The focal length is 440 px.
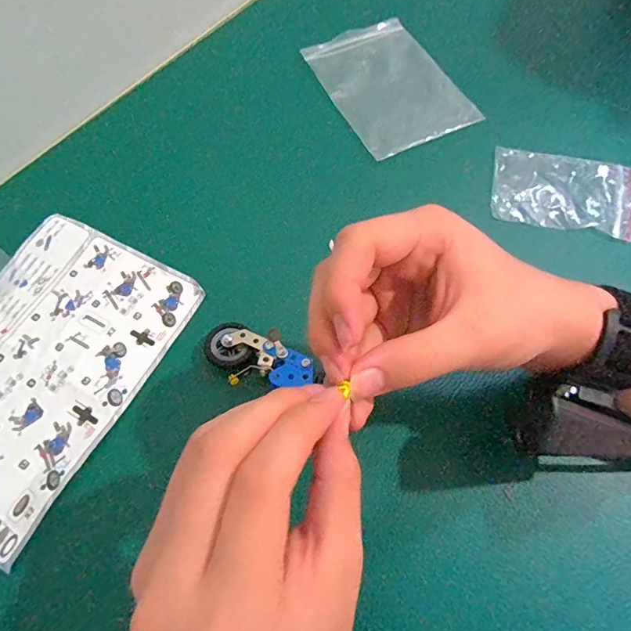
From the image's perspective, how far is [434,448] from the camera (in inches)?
11.65

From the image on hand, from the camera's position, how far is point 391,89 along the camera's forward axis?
0.44 metres

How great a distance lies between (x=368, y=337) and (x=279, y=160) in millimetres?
252

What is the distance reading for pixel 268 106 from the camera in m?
0.43

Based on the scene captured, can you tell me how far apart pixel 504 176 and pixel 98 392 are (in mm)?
382

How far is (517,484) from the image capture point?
292 millimetres

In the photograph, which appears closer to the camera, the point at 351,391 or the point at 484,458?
the point at 351,391

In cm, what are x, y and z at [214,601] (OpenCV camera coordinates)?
(-3.0, 8.6, 13.3)

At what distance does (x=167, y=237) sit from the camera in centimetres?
37.8

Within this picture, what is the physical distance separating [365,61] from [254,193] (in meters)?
0.19

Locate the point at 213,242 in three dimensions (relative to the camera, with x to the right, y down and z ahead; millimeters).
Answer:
(-87, -63, 375)

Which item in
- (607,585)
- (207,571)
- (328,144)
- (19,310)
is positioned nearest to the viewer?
(207,571)

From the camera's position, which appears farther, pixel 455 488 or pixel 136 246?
pixel 136 246

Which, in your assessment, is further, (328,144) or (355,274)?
(328,144)

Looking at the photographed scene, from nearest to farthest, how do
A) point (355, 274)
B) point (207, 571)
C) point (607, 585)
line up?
point (207, 571), point (355, 274), point (607, 585)

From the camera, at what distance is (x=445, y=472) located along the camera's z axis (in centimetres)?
29.4

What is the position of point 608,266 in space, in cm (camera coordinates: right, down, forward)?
(24.8, -4.2, 37.6)

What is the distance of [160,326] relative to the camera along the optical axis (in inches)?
13.57

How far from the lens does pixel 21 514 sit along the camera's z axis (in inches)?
11.46

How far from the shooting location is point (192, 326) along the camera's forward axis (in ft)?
1.13

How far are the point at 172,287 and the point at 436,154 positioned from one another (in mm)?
259

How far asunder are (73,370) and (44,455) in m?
0.06

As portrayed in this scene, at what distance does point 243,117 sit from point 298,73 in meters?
0.07
